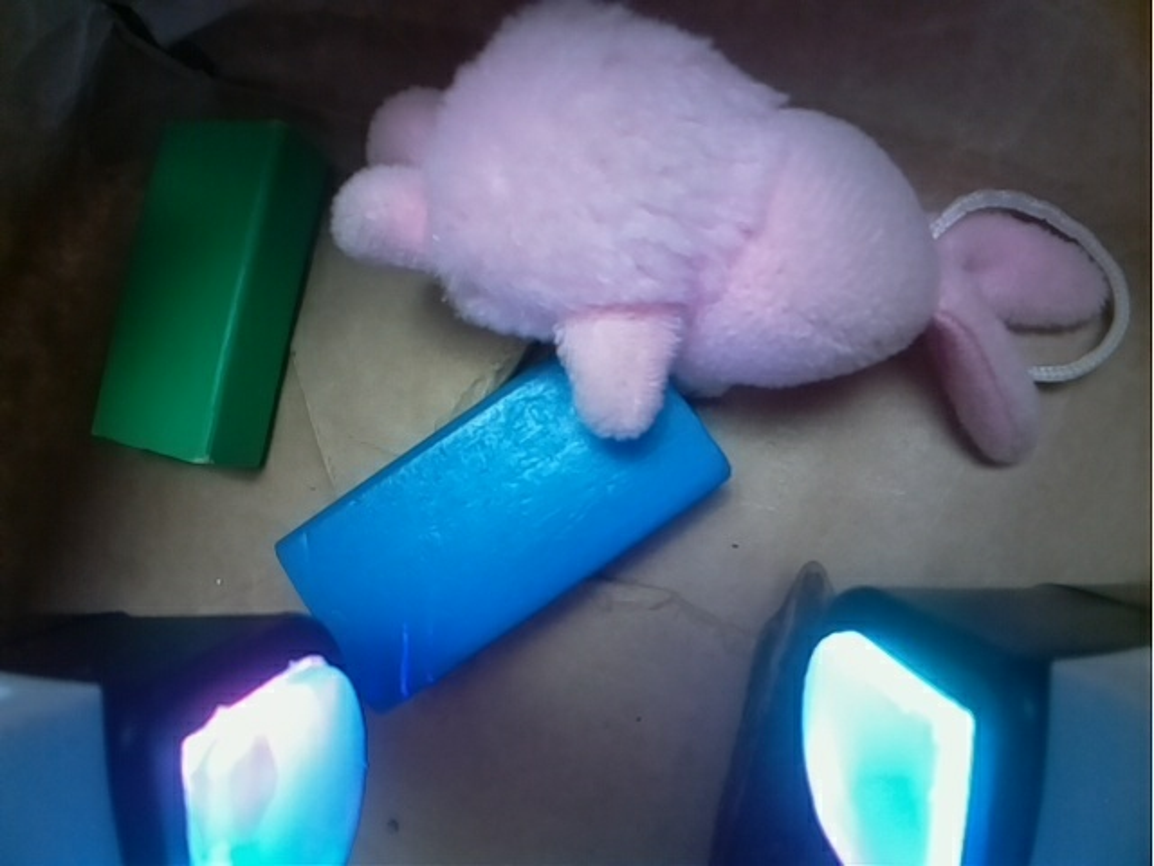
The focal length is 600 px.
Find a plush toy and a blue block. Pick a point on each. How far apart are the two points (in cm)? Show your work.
Plush toy: pixel (668, 235), depth ≈ 6.2 cm
Blue block: pixel (505, 524), depth ≈ 8.3 cm
Difference across the image ≈ 3.8 cm
Depth difference = 8.3 − 6.2 = 2.1 cm
Straight-line distance = √(difference across the image² + depth difference²) = √(3.8² + 2.1²) = 4.3 cm
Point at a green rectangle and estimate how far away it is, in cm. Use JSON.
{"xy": [201, 289], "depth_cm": 10.2}
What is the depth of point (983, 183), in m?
0.081
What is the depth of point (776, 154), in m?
0.063
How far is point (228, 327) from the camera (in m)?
0.100
